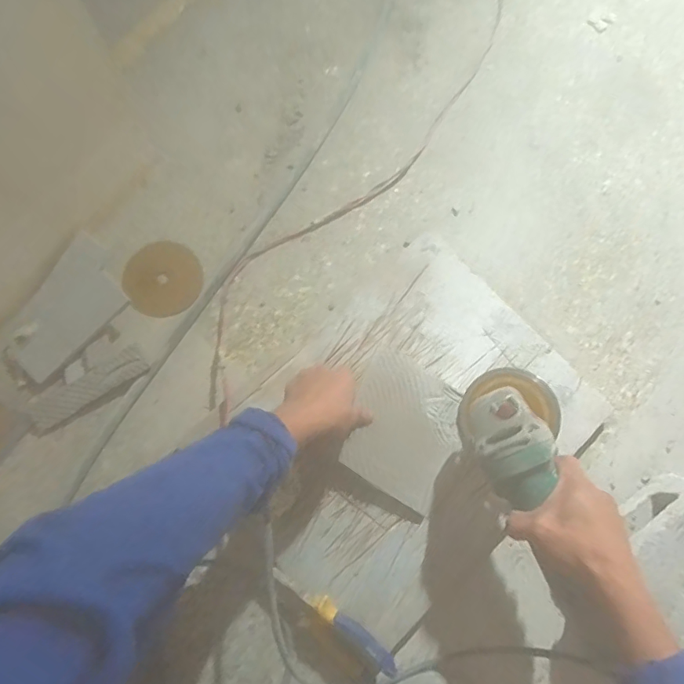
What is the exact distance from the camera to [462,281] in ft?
2.058

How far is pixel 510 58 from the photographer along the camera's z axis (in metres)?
0.758

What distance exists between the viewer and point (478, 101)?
0.731 m

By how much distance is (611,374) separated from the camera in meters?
0.632

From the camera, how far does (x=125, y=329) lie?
23.50 inches

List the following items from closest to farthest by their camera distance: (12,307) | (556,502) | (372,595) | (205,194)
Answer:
(556,502) < (372,595) < (12,307) < (205,194)

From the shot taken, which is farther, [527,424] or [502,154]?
[502,154]

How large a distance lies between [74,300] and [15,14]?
0.314 m

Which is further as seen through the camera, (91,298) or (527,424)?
(91,298)

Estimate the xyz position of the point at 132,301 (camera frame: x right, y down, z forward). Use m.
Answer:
(-0.269, -0.052, 0.608)

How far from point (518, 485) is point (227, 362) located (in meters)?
0.360

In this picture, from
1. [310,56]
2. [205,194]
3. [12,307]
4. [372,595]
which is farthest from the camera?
[310,56]

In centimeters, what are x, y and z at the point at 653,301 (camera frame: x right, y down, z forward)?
(43.5, -5.6, 66.2)

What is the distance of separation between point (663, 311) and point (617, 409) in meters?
0.161

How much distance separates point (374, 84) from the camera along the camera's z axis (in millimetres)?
731

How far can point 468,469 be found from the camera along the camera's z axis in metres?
0.568

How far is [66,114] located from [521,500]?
58.8 centimetres

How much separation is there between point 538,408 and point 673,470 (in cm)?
23.5

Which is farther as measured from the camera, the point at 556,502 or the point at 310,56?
the point at 310,56

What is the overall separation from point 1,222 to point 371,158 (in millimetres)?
467

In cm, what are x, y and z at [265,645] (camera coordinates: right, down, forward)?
(-8.6, 34.1, 53.1)

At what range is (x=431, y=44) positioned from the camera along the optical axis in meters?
0.758

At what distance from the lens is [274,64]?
72.7 cm
